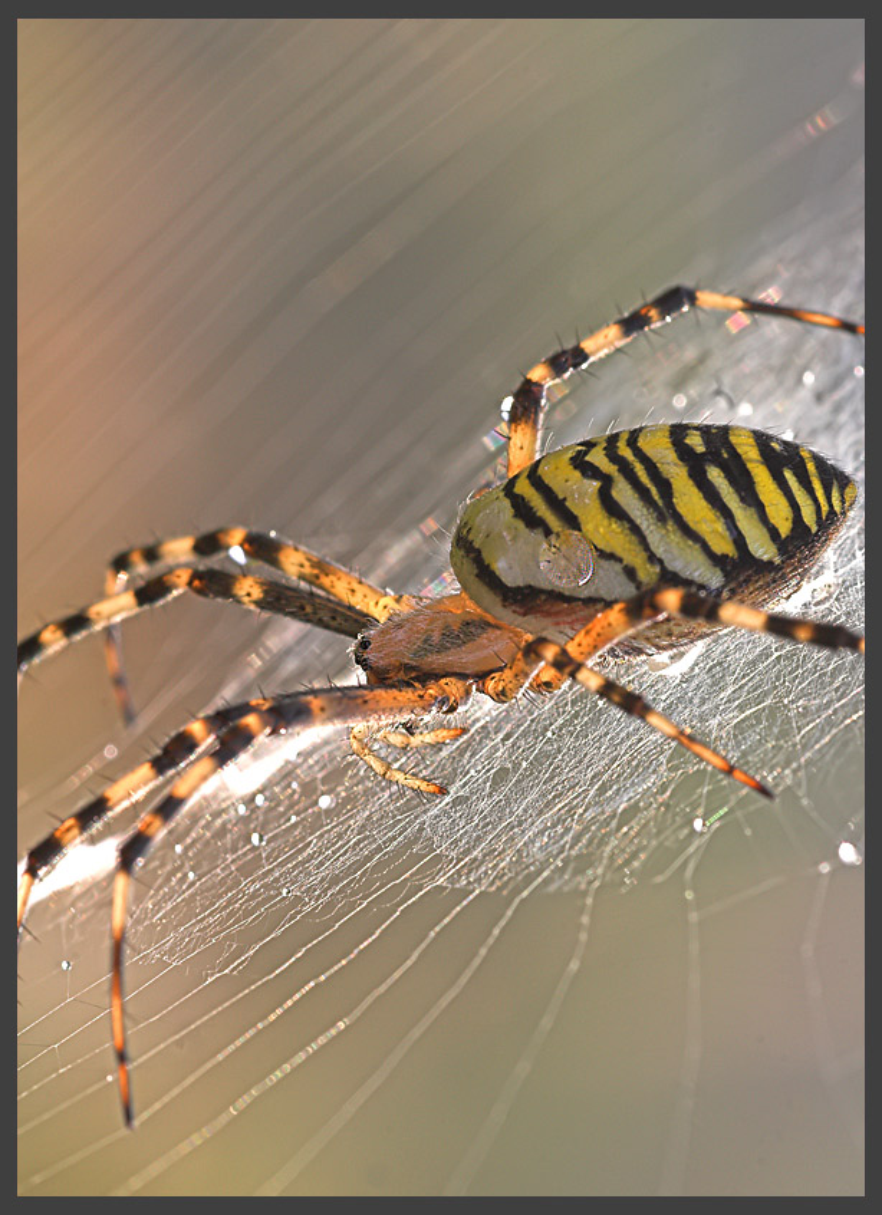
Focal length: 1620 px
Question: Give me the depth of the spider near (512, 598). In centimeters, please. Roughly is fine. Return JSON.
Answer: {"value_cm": 4}

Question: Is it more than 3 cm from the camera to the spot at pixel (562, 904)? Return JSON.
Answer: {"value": true}

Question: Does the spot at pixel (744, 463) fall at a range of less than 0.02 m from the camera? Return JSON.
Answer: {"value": false}

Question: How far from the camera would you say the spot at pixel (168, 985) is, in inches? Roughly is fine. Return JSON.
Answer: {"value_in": 2}

